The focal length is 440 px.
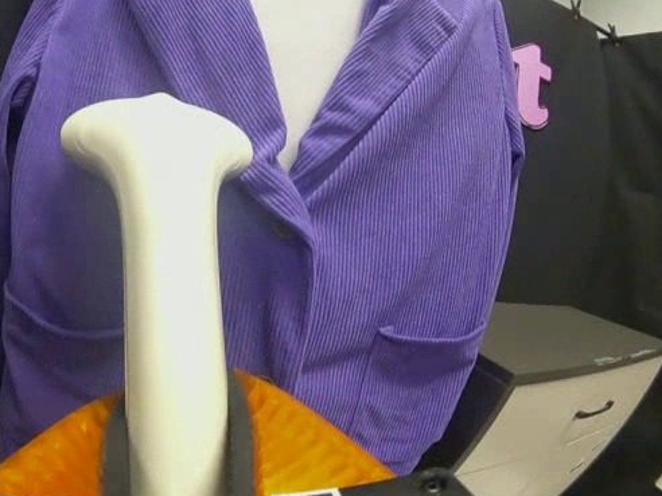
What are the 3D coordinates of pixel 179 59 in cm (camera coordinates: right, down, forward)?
(-8.6, -13.2, 23.4)

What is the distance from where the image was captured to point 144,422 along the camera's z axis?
0.099m

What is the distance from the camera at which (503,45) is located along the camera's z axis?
36.7cm

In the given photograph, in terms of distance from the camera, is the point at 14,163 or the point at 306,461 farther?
the point at 14,163

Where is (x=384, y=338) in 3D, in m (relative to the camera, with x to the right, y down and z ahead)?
(0.042, 0.074, 0.316)

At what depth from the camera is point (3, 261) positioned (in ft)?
0.774

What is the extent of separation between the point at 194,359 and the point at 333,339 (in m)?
0.189

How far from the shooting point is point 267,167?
0.824 ft

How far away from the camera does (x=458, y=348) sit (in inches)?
13.16

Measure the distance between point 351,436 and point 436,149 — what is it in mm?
256

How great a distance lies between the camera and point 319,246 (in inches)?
11.17

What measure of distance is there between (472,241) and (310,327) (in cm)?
15.2

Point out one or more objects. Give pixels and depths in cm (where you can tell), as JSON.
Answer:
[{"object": "white plastic garment steamer", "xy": [168, 299], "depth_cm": 12.2}, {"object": "purple corduroy jacket", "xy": [254, 204], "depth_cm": 26.5}, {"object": "grey-topped white drawer cabinet", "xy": [563, 395]}]

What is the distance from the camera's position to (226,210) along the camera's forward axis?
26.3 centimetres

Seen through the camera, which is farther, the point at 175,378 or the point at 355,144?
the point at 355,144

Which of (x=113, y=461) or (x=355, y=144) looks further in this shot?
(x=355, y=144)

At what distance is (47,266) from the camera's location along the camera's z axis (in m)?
0.233

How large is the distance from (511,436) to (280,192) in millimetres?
429
